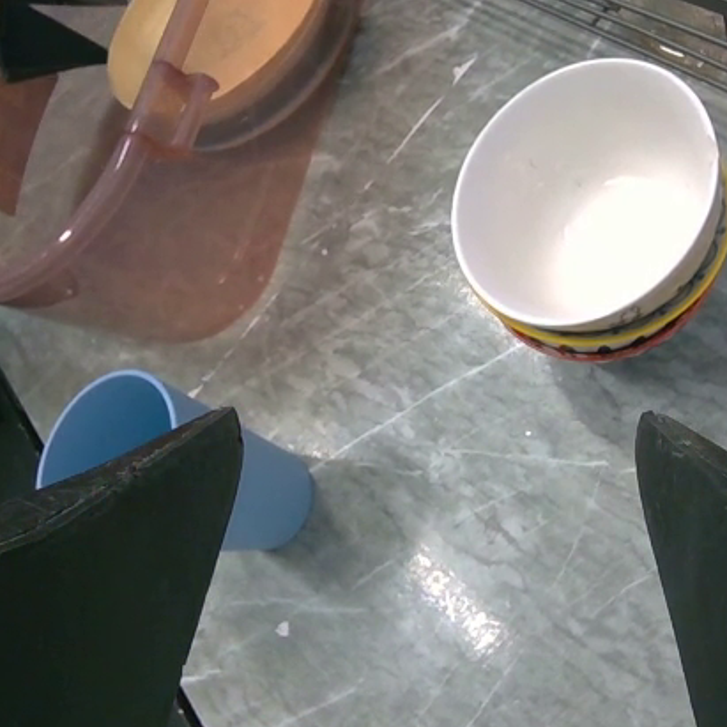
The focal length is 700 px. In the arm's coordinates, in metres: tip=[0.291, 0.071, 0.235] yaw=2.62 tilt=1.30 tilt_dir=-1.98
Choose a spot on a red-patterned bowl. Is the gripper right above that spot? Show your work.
Red-patterned bowl: pixel (619, 354)
Spot straight below the gripper: (630, 546)
Error right in the picture ≈ 0.013 m
Error up in the picture ≈ 0.078 m
Picture right, in the arm's axes = (cos(yaw), sin(yaw)) = (cos(2.62), sin(2.62)) = (-0.867, 0.498)
Picture up, in the arm's axes = (-sin(yaw), cos(yaw)) = (-0.498, -0.867)
Move = error right * picture right + error up * picture up = 0.013 * (-0.867, 0.498) + 0.078 * (-0.498, -0.867) = (-0.050, -0.061) m
Goal = tip + move = (0.291, 0.071) + (-0.050, -0.061) = (0.241, 0.010) m
Distance to move = sqrt((-0.050)^2 + (-0.061)^2) = 0.079 m
Lined up (within 0.02 m)? 0.079 >= 0.02, so no
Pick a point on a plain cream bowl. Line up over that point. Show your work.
Plain cream bowl: pixel (588, 188)
Spot straight below the gripper: (630, 546)
Error right in the picture ≈ 0.007 m (measured parallel to the ground, though from here the point appears left of the landing spot)
Error up in the picture ≈ 0.162 m
Picture right, in the arm's axes = (cos(yaw), sin(yaw)) = (cos(2.62), sin(2.62)) = (-0.867, 0.498)
Picture up, in the arm's axes = (-sin(yaw), cos(yaw)) = (-0.498, -0.867)
Move = error right * picture right + error up * picture up = 0.007 * (-0.867, 0.498) + 0.162 * (-0.498, -0.867) = (-0.087, -0.137) m
Goal = tip + move = (0.291, 0.071) + (-0.087, -0.137) = (0.204, -0.066) m
Distance to move = sqrt((-0.087)^2 + (-0.137)^2) = 0.162 m
Lined up to begin with (within 0.02 m)? 0.162 >= 0.02, so no
